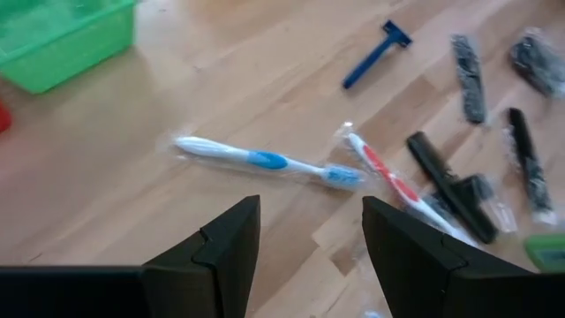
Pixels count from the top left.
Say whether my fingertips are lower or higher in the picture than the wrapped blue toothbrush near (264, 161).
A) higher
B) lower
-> B
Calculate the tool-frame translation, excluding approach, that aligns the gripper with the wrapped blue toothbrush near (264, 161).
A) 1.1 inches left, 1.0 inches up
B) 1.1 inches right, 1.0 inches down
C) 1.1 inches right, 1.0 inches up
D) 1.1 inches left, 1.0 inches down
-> D
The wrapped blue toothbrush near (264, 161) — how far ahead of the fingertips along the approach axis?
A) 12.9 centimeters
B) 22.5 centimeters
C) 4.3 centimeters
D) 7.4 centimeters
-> A
